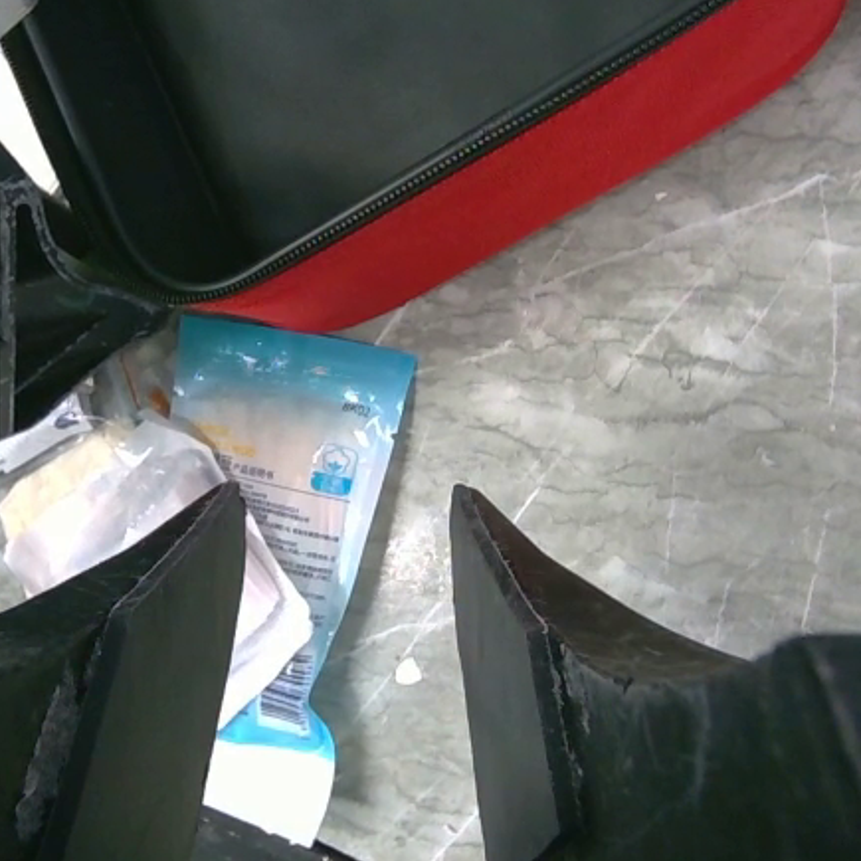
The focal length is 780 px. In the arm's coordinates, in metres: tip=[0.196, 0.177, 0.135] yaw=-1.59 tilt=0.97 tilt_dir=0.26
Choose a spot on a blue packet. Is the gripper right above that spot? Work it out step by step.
Blue packet: pixel (299, 410)
Spot straight below the gripper: (497, 473)
Offset right in the image ≈ -0.070 m
Offset up in the image ≈ 0.022 m
Image right, in the arm's axes = (cos(yaw), sin(yaw)) = (cos(-1.59), sin(-1.59)) = (-0.019, -1.000)
Image up, in the arm's axes = (-sin(yaw), cos(yaw)) = (1.000, -0.019)
Move = offset right · image right + offset up · image up = -0.070 · (-0.019, -1.000) + 0.022 · (1.000, -0.019) = (0.023, 0.070) m
Target = tip + move = (0.196, 0.177) + (0.023, 0.070) = (0.219, 0.247) m
Length of the move = √(0.023² + 0.070²) = 0.074 m
Lined up (within 0.02 m)? 0.074 ≥ 0.02, so no
